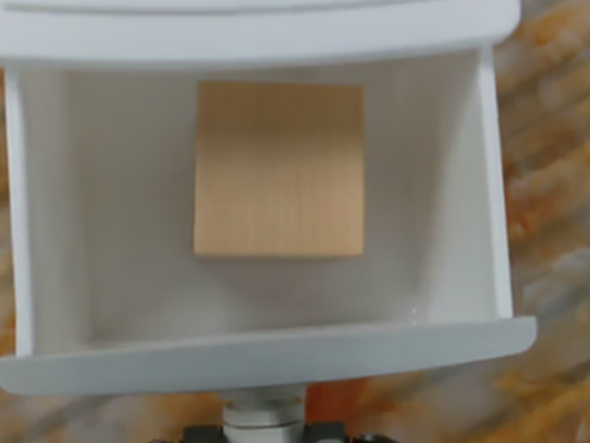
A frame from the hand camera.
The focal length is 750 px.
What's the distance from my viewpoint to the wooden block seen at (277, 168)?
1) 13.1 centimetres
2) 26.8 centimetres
2
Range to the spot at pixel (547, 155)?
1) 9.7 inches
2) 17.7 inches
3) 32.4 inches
2
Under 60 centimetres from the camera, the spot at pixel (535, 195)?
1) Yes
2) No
1
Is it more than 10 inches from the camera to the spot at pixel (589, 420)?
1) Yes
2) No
1
